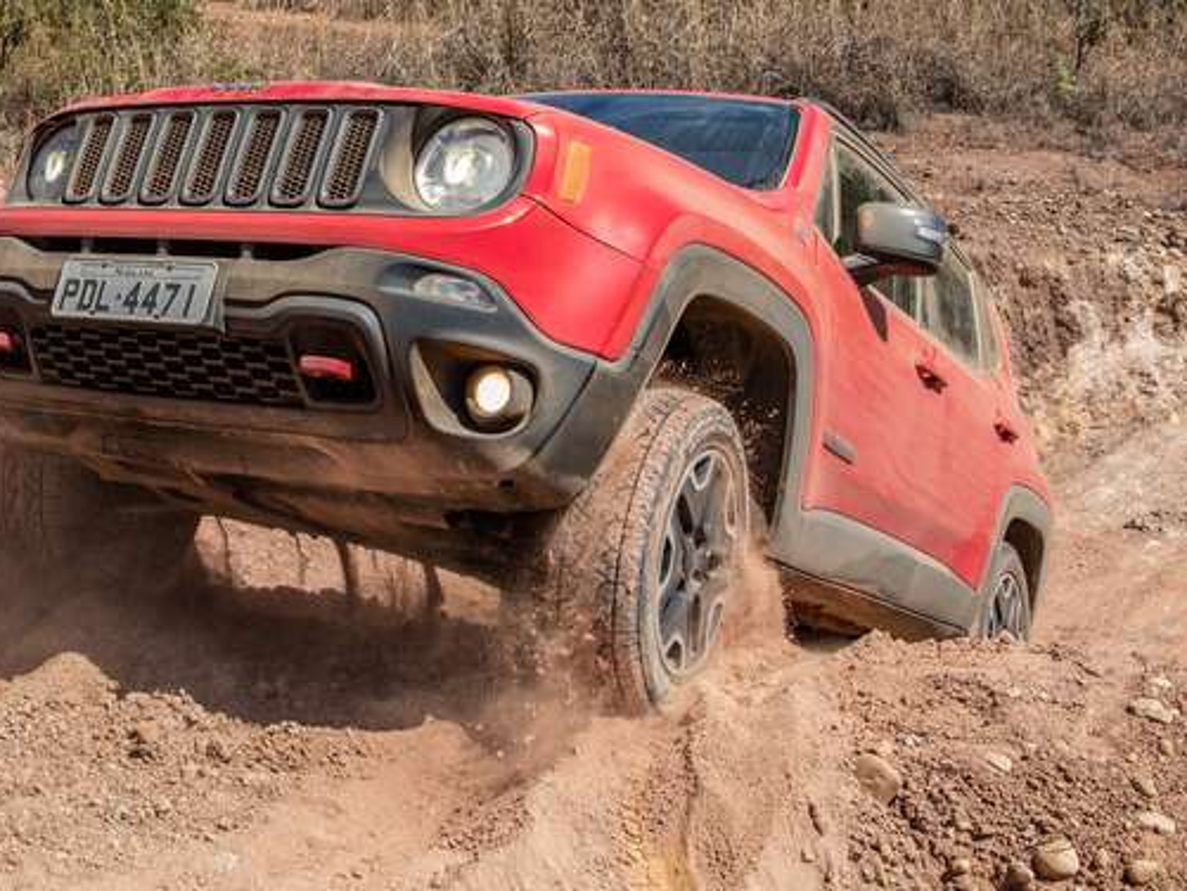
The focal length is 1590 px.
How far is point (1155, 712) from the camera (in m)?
3.15
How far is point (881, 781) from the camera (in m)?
2.87
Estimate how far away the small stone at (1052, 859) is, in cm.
260.0
